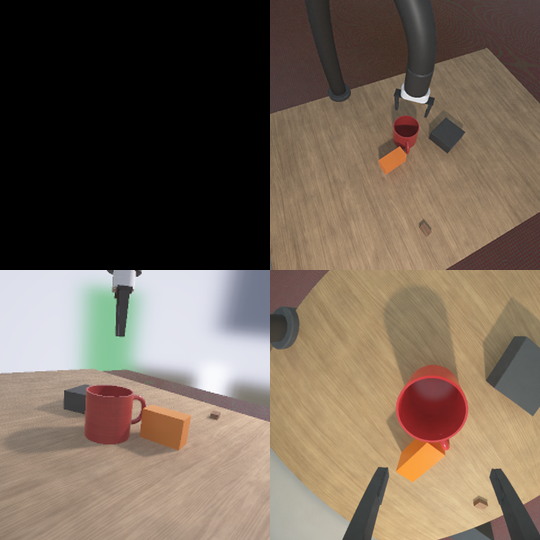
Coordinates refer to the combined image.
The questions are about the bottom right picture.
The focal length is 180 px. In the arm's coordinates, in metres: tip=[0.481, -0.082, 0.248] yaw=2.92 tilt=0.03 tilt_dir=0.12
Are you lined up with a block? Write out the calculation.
Block: pixel (418, 458)
Spot straight below the gripper: (439, 397)
Error right in the image ≈ -0.028 m
Error up in the image ≈ -0.087 m
Image right, in the arm's axes = (cos(yaw), sin(yaw)) = (cos(2.92), sin(2.92)) = (-0.976, 0.220)
Image up, in the arm's axes = (-sin(yaw), cos(yaw)) = (-0.220, -0.976)
Move = error right × image right + error up × image up = -0.028 × (-0.976, 0.220) + (-0.087) × (-0.220, -0.976) = (0.046, 0.079) m
New position = tip + move = (0.481, -0.082) + (0.046, 0.079) = (0.527, -0.003) m
Length of the move = √(0.046² + 0.079²) = 0.091 m
Lined up (within 0.02 m)? 0.091 ≥ 0.02, so no
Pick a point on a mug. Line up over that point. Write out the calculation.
Mug: pixel (432, 406)
Spot straight below the gripper: (439, 397)
Error right in the image ≈ -0.010 m
Error up in the image ≈ -0.017 m
Image right, in the arm's axes = (cos(yaw), sin(yaw)) = (cos(2.92), sin(2.92)) = (-0.976, 0.220)
Image up, in the arm's axes = (-sin(yaw), cos(yaw)) = (-0.220, -0.976)
Move = error right × image right + error up × image up = -0.010 × (-0.976, 0.220) + (-0.017) × (-0.220, -0.976) = (0.013, 0.014) m
New position = tip + move = (0.481, -0.082) + (0.013, 0.014) = (0.494, -0.068) m
Length of the move = √(0.013² + 0.014²) = 0.019 m
Lined up before the move (within 0.02 m)? 0.019 < 0.02, so yes
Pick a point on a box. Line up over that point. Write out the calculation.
Box: pixel (525, 374)
Spot straight below the gripper: (439, 397)
Error right in the image ≈ 0.126 m
Error up in the image ≈ 0.057 m
Image right, in the arm's axes = (cos(yaw), sin(yaw)) = (cos(2.92), sin(2.92)) = (-0.976, 0.220)
Image up, in the arm's axes = (-sin(yaw), cos(yaw)) = (-0.220, -0.976)
Move = error right × image right + error up × image up = 0.126 × (-0.976, 0.220) + 0.057 × (-0.220, -0.976) = (-0.136, -0.028) m
New position = tip + move = (0.481, -0.082) + (-0.136, -0.028) = (0.345, -0.110) m
Length of the move = √((-0.136)² + (-0.028)²) = 0.139 m
Lined up before the move (within 0.02 m)? 0.139 ≥ 0.02, so no
